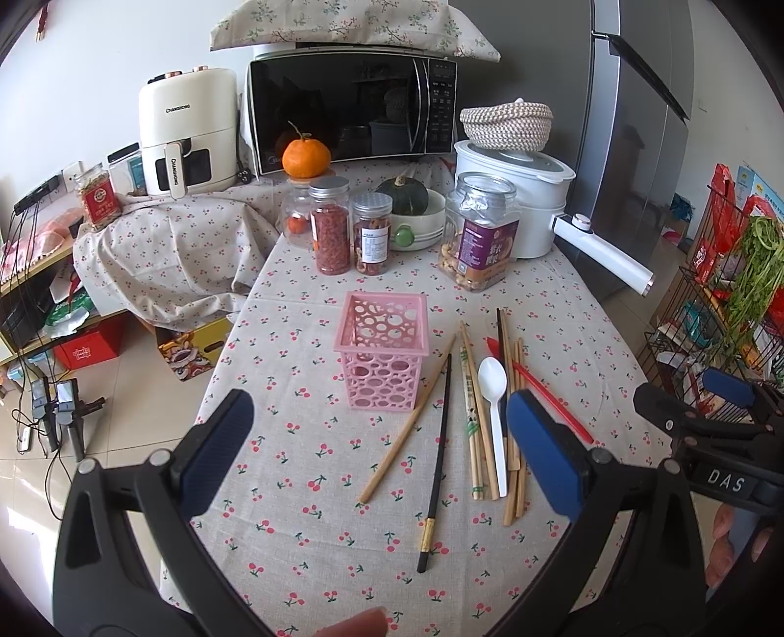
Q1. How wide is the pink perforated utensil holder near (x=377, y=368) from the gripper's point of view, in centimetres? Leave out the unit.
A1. 7.3

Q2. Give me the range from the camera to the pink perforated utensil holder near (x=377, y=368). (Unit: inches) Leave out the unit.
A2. 9.9

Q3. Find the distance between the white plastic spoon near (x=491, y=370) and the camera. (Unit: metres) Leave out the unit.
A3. 0.317

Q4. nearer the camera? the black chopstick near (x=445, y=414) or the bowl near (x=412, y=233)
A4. black chopstick

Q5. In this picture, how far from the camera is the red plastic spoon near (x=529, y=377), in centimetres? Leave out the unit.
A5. 31.7

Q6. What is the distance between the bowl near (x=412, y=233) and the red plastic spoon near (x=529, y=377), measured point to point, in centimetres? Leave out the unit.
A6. 26.4

